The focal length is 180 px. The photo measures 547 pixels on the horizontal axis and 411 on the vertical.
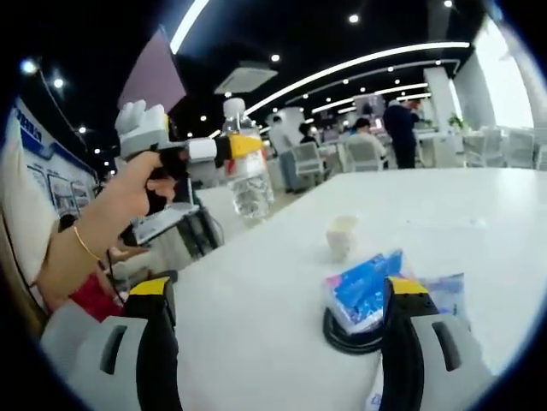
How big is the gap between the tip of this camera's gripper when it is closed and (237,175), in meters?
0.158

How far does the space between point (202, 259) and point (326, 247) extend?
0.382m

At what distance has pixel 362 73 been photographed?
3594mm

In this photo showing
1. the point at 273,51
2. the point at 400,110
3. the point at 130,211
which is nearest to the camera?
the point at 130,211

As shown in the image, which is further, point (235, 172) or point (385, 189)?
point (385, 189)

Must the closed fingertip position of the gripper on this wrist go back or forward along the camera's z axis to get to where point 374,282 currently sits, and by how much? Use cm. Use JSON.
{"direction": "forward", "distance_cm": 7.7}

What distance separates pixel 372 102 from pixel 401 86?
311.0 cm

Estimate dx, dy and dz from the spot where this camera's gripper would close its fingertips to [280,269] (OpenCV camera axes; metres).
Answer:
(-0.004, 0.095, 0.260)

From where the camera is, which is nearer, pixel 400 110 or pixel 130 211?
pixel 130 211

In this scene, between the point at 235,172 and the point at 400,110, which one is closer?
the point at 235,172

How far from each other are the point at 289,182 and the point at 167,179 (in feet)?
11.777

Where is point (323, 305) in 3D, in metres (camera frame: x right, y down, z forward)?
(0.076, 0.169, 0.257)

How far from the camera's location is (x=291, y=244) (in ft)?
1.576

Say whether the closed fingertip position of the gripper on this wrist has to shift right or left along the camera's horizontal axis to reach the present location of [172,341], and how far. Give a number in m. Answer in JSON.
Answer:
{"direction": "left", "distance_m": 0.058}

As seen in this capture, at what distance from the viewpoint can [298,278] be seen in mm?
340

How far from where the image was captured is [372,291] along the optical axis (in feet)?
0.652

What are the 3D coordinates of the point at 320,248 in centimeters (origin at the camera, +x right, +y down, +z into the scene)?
(10.3, 11.2, 41.9)

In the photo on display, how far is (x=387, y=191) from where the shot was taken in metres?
0.612

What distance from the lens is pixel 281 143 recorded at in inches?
140.82

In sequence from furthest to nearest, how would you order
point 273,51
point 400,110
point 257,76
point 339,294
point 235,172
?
point 257,76
point 273,51
point 400,110
point 235,172
point 339,294

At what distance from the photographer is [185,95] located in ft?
1.440

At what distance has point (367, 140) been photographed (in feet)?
6.699

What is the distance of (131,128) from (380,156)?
249.6 centimetres

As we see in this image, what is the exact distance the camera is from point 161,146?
16.6 cm

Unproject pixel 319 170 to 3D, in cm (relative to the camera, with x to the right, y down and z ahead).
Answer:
(67.9, -50.6, 287.2)

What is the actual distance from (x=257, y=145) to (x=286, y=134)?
11.433 feet

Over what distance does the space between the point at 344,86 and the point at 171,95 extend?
5.704m
